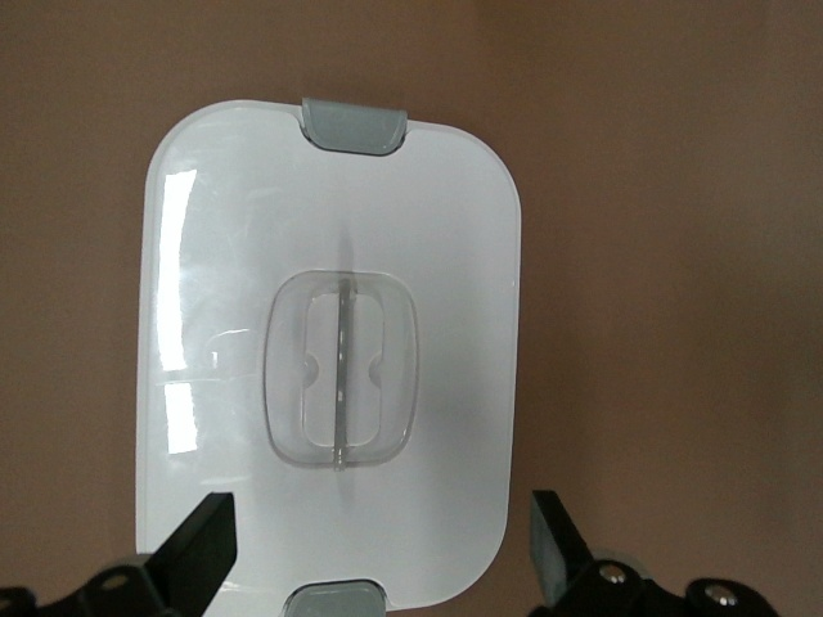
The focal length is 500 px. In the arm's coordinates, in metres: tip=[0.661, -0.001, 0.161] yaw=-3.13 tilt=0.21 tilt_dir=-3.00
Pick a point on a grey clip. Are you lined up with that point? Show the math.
Grey clip: at (338, 127)
Where the gripper would land: (348, 399)
Offset right in the image: about -0.002 m
Offset up in the image: about 0.168 m
Image right, in the arm's axes = (cos(yaw), sin(yaw)) = (cos(-3.13), sin(-3.13)) = (-1.000, -0.012)
Image up, in the arm's axes = (-sin(yaw), cos(yaw)) = (0.012, -1.000)
Move = offset right * image right + offset up * image up = -0.002 * (-1.000, -0.012) + 0.168 * (0.012, -1.000) = (0.004, -0.168) m
Target = tip + move = (0.661, -0.001) + (0.004, -0.168) = (0.665, -0.169) m
Distance to move = sqrt(0.004^2 + (-0.168)^2) = 0.168 m
Lined up (within 0.02 m)? 0.168 >= 0.02, so no
